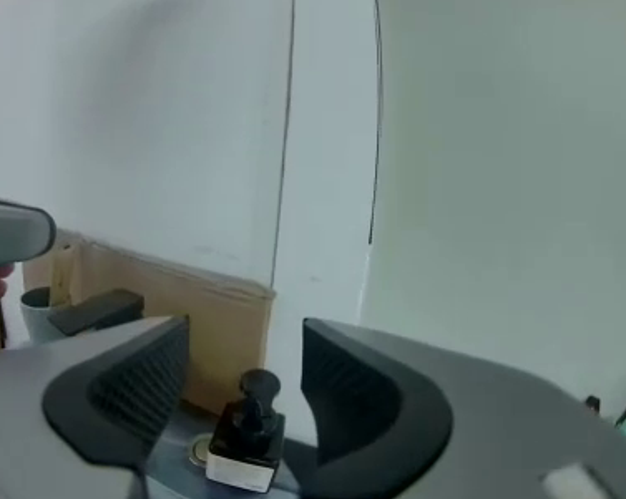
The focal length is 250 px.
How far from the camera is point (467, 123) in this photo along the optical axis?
259 millimetres

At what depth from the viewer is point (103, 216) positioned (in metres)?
0.33

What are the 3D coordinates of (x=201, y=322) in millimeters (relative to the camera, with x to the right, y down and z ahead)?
(-131, 94, 288)

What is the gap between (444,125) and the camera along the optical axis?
0.862 feet

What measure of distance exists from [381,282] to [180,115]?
34.6 centimetres

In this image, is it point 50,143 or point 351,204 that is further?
point 50,143

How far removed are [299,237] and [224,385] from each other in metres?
0.22

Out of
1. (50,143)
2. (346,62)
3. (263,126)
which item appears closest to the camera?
(346,62)

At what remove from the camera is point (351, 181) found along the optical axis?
0.822 feet

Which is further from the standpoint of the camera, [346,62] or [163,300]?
[163,300]

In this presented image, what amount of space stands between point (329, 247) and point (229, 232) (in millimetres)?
127

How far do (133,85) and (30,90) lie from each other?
0.45 metres

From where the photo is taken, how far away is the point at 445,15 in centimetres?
22.6

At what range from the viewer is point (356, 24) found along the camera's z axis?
8.37 inches

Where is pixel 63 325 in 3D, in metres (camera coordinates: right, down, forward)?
(-0.228, 0.088, 0.166)

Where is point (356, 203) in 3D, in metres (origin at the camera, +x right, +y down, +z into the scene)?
(0.044, -0.045, 0.254)

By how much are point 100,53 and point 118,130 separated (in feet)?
0.63

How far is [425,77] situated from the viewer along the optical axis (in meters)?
0.25

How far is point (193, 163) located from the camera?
0.29 meters

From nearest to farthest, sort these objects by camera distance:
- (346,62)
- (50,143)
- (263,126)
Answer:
1. (346,62)
2. (263,126)
3. (50,143)

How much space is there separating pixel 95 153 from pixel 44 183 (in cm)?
21.3

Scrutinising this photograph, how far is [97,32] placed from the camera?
0.841ft
